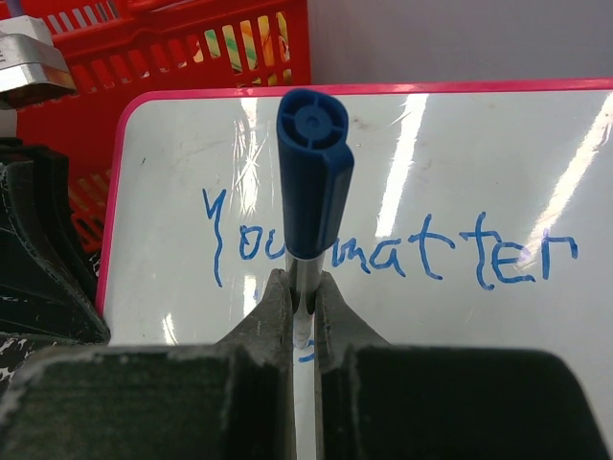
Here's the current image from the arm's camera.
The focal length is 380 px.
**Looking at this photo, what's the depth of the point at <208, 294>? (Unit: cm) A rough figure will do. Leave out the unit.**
22

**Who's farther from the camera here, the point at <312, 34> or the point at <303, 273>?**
point at <312, 34>

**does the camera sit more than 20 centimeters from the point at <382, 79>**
yes

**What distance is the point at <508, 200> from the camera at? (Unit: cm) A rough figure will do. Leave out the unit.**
19

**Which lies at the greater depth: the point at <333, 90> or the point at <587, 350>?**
point at <333, 90>

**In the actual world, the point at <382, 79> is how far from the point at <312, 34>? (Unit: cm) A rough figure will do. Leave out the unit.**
13

